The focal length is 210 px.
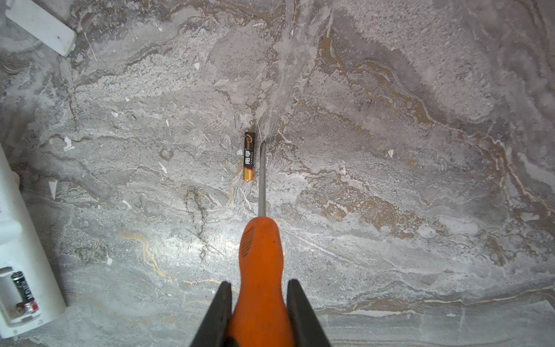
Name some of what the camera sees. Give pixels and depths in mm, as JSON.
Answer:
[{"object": "battery", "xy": [249, 157], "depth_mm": 195}, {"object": "screwdriver", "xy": [262, 248], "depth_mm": 94}]

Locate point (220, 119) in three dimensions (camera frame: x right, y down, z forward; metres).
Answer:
(-0.056, -0.049, 0.197)

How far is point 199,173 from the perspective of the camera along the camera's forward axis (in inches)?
7.99

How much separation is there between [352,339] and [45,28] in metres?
0.42

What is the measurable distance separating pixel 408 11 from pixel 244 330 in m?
0.25

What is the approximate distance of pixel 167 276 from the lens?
0.21 m

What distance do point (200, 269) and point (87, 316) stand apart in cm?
14.7

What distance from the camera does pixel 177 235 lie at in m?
0.21

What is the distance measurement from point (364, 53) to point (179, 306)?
0.30 metres

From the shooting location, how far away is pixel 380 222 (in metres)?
0.22

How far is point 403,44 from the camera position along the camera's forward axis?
196mm

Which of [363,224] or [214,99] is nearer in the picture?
[214,99]

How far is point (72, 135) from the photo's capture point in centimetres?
19.3

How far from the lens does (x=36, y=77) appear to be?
185 mm

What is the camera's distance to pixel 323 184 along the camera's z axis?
20.9 centimetres

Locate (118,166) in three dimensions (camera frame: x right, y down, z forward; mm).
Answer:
(-164, -6, 199)

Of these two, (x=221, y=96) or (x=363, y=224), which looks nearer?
(x=221, y=96)
